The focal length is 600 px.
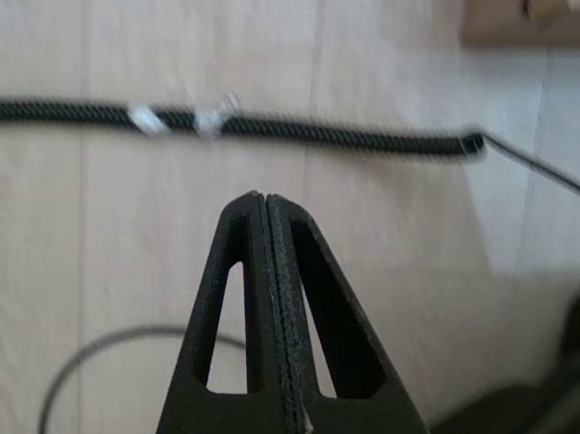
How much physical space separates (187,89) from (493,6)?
255 millimetres

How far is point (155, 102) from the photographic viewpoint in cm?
53.7

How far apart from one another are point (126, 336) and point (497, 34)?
421 millimetres

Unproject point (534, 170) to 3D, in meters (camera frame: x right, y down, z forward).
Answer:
(0.216, -0.041, 0.580)

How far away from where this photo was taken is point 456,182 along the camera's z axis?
0.575 m

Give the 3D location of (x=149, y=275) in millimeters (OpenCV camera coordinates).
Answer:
(-135, 56, 562)

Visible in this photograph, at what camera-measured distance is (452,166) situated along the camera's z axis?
1.880 feet

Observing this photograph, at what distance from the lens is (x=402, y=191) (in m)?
0.573

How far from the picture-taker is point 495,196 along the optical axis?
1.905 feet

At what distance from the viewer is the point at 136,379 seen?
22.75 inches

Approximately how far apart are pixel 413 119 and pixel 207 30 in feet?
0.655

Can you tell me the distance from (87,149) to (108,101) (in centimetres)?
4.8

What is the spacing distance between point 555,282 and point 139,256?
39.1 centimetres

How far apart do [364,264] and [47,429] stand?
35.6cm

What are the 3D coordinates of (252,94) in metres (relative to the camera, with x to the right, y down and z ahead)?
(-0.036, -0.109, 0.545)

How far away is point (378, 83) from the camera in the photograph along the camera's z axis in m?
0.555

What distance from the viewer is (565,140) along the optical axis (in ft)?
1.896

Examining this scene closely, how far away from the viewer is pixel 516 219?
1.921 feet
